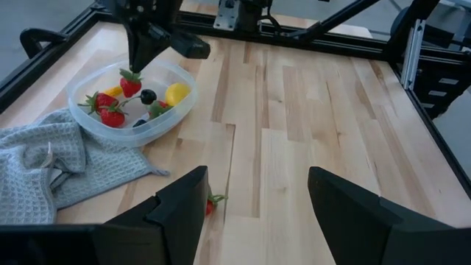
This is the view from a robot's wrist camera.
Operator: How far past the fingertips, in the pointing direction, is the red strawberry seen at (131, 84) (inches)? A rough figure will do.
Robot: 11
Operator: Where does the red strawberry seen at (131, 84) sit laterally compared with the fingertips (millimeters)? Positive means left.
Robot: +178
